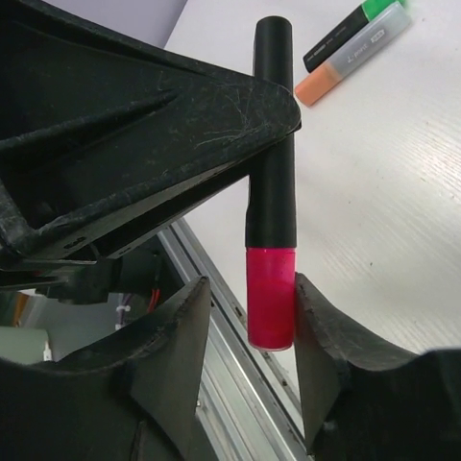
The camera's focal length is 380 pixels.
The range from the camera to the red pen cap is eleven centimetres.
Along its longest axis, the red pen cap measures three centimetres.
